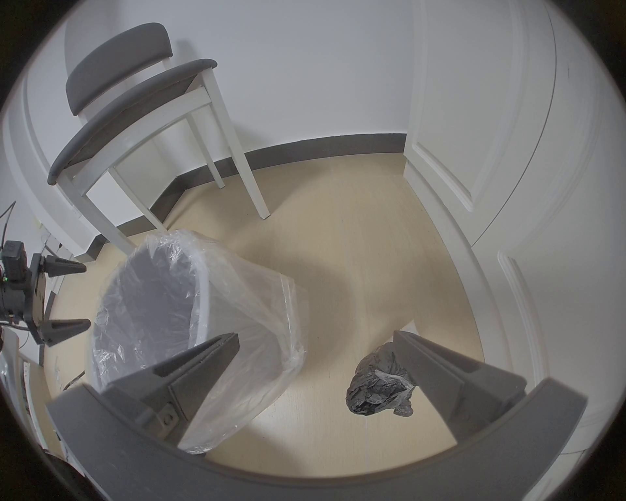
Prompt: please estimate depth for the spot at pixel (302, 251)
Response: about 426 millimeters

Prompt: Find the difference in distance from the camera, the spot at pixel (414, 196) versus the spot at pixel (331, 303).
Response: about 148 millimeters

Prompt: What's the depth to the spot at pixel (242, 140)?
Response: about 618 millimeters

